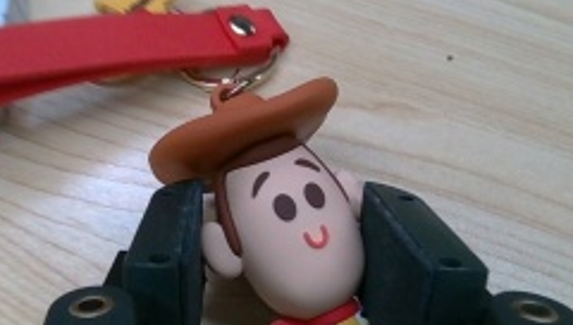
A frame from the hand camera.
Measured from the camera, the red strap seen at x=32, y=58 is 113 mm away.
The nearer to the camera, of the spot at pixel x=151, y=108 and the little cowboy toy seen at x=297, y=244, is the little cowboy toy seen at x=297, y=244.
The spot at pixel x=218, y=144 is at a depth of 85 mm.
